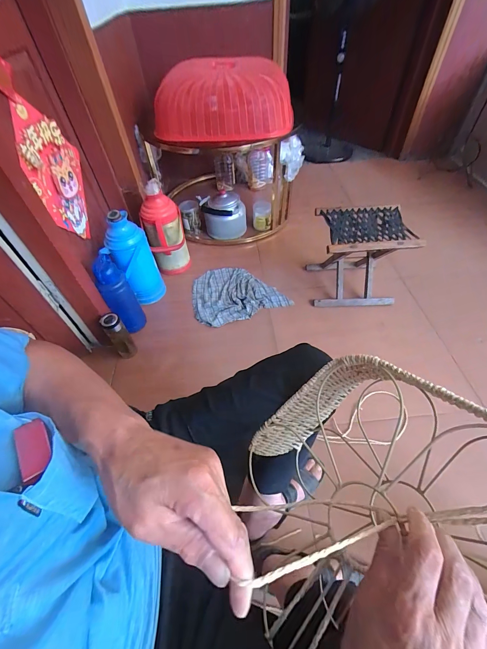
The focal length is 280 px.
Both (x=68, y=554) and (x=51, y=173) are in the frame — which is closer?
(x=68, y=554)

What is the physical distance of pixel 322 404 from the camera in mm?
452

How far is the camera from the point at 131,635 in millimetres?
264

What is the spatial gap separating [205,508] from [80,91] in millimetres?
1170

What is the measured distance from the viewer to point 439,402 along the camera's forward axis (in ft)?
2.815

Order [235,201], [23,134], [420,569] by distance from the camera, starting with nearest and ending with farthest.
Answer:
[420,569] → [23,134] → [235,201]

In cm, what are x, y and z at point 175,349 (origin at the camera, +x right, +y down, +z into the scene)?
(-25.3, 9.2, 105.1)

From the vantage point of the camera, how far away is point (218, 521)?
0.651 ft

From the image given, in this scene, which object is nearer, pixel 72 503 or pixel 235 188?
pixel 72 503

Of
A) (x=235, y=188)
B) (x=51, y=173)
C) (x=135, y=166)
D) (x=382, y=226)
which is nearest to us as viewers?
(x=51, y=173)

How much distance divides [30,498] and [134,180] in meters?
1.167

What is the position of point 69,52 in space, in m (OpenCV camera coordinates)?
(-0.480, -0.749, 0.780)

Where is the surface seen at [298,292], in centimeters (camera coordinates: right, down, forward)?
(23.7, -13.8, 121.5)

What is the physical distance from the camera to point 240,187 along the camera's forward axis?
169.2 cm

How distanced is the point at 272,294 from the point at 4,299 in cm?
87.9

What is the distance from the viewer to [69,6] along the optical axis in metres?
0.691

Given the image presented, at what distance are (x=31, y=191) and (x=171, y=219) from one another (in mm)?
509

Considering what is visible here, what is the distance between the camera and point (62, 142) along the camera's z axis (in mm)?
843

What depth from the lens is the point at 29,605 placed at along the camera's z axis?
0.689ft

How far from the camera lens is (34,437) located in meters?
0.256

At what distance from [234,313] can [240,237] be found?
0.497 metres

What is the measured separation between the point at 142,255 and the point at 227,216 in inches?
17.95

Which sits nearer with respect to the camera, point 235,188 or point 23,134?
point 23,134
